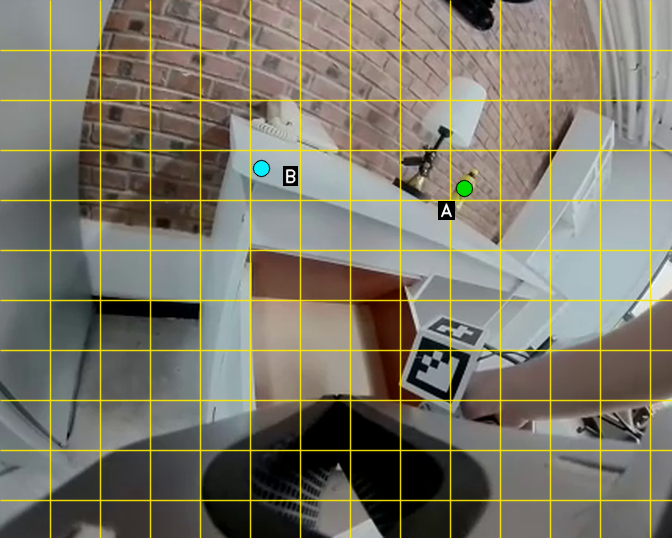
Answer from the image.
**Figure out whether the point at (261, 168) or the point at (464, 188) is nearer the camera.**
the point at (261, 168)

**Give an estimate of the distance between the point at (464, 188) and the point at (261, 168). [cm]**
95.0 cm

